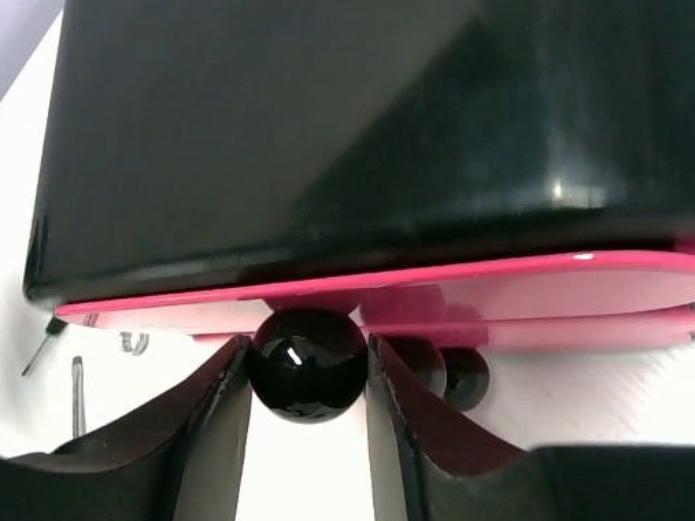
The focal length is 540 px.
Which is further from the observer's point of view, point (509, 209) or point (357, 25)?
point (357, 25)

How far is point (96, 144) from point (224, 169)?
0.051m

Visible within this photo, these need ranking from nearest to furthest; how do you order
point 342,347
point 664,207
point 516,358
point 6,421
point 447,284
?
point 664,207 < point 447,284 < point 342,347 < point 516,358 < point 6,421

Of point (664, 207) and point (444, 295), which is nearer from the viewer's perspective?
point (664, 207)

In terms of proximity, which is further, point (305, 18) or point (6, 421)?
point (6, 421)

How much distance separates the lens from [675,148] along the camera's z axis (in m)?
0.079

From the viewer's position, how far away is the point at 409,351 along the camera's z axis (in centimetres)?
17.1

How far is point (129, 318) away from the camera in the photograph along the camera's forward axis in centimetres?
15.1

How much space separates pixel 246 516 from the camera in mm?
305

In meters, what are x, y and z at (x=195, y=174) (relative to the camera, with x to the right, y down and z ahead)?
(-0.035, -0.019, 0.122)

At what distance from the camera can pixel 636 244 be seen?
0.272ft

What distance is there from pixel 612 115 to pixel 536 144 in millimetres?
11

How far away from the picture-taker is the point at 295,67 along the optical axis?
114mm

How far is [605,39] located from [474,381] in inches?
6.49

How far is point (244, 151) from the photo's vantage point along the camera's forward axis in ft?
0.380

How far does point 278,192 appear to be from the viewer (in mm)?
108

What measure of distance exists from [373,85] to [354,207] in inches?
0.94

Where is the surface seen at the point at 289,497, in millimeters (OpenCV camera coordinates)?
(-32, 133, 294)

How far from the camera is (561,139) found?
8.3 cm

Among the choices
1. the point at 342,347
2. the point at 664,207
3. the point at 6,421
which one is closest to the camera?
the point at 664,207

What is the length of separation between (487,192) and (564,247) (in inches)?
0.58

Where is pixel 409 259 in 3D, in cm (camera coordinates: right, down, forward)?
(1.1, 0.0, 9.6)

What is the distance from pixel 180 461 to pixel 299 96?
0.243ft
